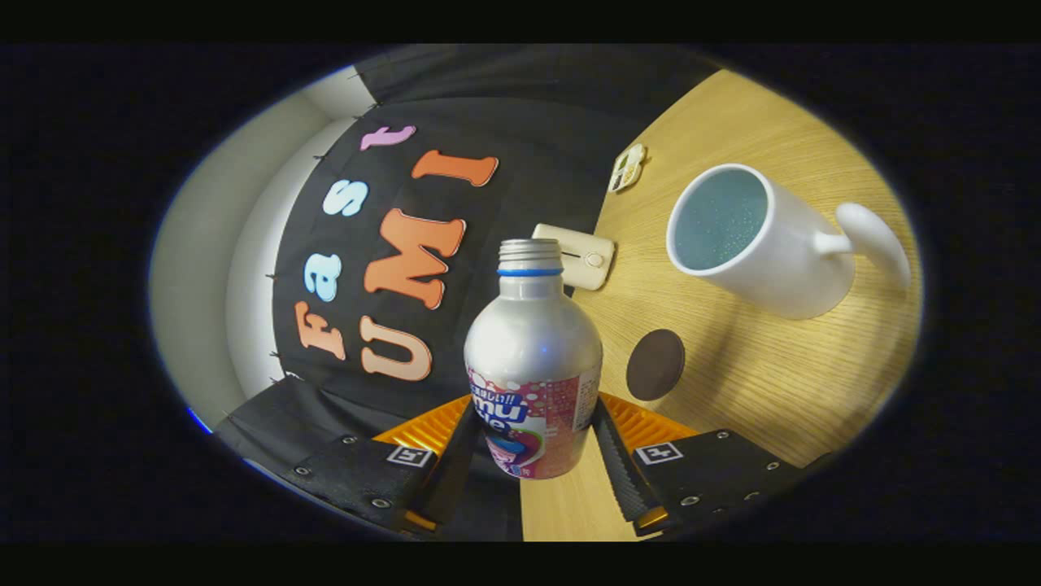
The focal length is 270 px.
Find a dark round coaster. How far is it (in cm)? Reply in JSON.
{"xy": [655, 364], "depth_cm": 27.6}
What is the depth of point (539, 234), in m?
0.455
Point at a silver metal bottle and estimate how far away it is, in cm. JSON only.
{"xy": [533, 342], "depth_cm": 10.1}
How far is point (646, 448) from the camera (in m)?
0.075
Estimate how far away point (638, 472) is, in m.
0.065
